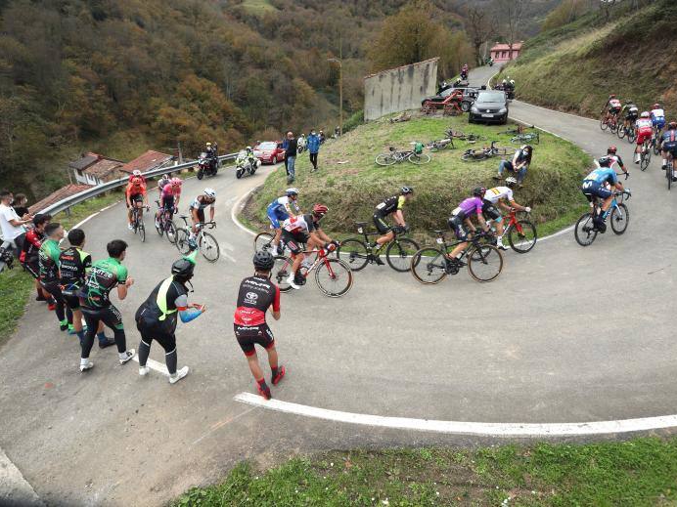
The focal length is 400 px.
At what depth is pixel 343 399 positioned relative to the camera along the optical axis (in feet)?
17.9

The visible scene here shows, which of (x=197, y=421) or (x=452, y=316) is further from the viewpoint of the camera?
(x=452, y=316)

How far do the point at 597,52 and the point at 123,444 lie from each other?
32.4 meters

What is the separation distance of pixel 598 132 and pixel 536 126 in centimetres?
292

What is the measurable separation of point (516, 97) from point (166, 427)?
114ft

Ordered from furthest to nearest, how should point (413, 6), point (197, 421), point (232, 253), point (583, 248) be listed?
point (413, 6), point (232, 253), point (583, 248), point (197, 421)

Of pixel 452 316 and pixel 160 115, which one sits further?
pixel 160 115

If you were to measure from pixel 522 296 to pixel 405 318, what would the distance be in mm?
2494

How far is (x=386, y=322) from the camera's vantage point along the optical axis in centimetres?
724

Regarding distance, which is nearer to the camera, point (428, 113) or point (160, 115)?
point (428, 113)

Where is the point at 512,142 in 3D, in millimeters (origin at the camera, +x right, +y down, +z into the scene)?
(7064, -4524, 15863)

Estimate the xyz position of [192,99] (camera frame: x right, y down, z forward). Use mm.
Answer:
(-26204, -27905, 73552)

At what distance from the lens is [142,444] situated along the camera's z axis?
4999 millimetres

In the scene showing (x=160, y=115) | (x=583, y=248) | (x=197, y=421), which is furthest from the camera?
(x=160, y=115)

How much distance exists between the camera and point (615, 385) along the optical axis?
17.2 feet

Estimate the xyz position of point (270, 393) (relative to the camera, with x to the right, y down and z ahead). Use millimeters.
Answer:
(-930, 1939, 5598)

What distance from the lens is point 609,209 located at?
9.67m

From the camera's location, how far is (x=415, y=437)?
4.74 meters

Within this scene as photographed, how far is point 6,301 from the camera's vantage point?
9.10 metres

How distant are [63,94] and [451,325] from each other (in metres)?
71.1

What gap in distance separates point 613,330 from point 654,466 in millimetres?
2878

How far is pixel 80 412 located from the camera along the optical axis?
5.63 metres

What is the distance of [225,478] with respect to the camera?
176 inches
